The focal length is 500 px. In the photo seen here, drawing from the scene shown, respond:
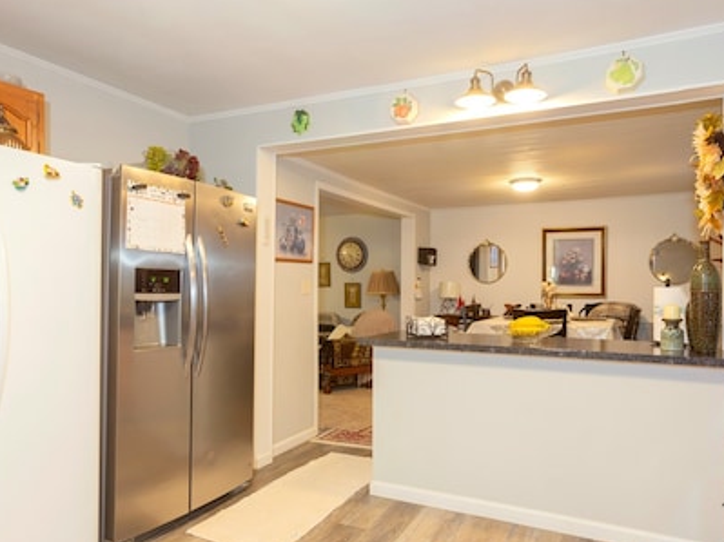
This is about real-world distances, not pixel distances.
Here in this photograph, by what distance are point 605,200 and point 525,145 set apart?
3.09 meters

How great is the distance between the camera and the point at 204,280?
8.70ft

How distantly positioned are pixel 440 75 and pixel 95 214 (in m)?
1.91

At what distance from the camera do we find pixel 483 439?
104 inches

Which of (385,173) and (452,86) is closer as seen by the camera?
(452,86)

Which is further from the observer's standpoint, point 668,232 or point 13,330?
point 668,232

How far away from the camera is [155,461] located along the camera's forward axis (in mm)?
2424

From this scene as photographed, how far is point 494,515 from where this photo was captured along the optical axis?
259 cm

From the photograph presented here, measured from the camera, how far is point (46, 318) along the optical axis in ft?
6.72

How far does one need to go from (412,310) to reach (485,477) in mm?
4450

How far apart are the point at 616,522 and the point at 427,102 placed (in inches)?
95.3

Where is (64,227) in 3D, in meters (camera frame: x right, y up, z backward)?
(-1.21, 0.18, -2.12)

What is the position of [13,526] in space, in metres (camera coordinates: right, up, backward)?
(-1.31, -0.97, -1.92)

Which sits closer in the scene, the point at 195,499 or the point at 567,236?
the point at 195,499

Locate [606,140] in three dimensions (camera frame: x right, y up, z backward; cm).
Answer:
(190, 100, -376)

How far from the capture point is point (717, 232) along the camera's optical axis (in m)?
2.35

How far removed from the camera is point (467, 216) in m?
7.25

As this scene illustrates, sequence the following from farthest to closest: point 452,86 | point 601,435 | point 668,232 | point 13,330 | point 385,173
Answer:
point 668,232
point 385,173
point 452,86
point 601,435
point 13,330

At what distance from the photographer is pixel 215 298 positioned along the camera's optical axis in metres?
2.72

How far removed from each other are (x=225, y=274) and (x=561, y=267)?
513 centimetres

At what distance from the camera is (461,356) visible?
108 inches

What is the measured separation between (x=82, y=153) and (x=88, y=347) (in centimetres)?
136

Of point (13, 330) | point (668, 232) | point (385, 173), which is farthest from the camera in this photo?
point (668, 232)
